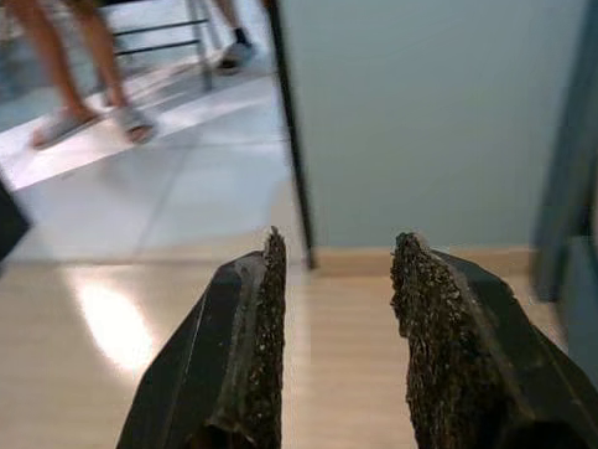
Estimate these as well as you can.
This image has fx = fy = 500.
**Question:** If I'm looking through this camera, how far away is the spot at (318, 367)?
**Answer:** Maybe 0.896m.

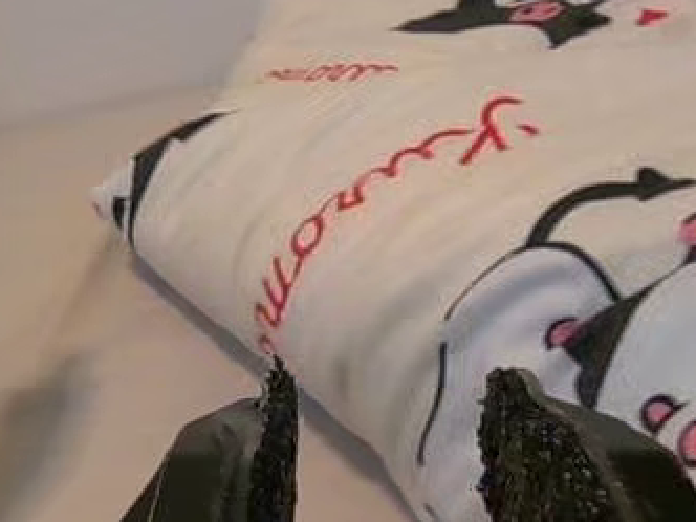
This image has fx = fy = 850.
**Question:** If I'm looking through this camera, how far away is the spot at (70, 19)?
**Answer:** Maybe 0.888m.

